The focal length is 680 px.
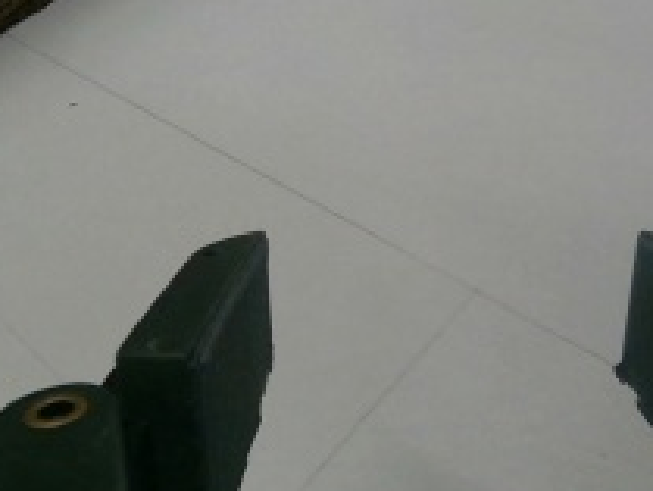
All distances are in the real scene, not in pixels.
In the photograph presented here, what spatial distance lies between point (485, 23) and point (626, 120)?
0.259 ft

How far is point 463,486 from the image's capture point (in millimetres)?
157

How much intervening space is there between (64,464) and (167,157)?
0.675ft

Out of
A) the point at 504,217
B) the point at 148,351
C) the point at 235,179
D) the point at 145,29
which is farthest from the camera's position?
the point at 145,29

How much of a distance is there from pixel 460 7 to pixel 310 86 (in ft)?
0.247

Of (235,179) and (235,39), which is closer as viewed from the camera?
(235,179)

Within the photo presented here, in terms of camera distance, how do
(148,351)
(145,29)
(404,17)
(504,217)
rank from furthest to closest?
1. (145,29)
2. (404,17)
3. (504,217)
4. (148,351)

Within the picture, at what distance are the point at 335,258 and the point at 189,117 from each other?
10.0 cm

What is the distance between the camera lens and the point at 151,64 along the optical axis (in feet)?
0.990

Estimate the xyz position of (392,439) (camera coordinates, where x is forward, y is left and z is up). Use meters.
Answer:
(0.169, -0.017, -0.049)

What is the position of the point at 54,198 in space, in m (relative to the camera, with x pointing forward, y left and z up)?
(0.257, 0.098, 0.017)

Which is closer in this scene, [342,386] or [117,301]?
[342,386]

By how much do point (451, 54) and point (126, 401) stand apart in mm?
224

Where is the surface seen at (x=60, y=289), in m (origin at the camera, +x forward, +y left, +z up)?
(0.227, 0.085, -0.014)

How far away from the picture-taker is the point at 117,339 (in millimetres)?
208

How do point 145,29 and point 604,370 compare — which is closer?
point 604,370

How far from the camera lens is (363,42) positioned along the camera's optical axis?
28.2cm

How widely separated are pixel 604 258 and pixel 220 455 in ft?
0.479

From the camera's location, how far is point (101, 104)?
0.949 feet

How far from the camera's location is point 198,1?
12.99 inches

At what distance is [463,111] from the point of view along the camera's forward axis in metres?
0.242

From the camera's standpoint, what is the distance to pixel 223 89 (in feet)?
0.920

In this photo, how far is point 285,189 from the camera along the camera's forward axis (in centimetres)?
23.5
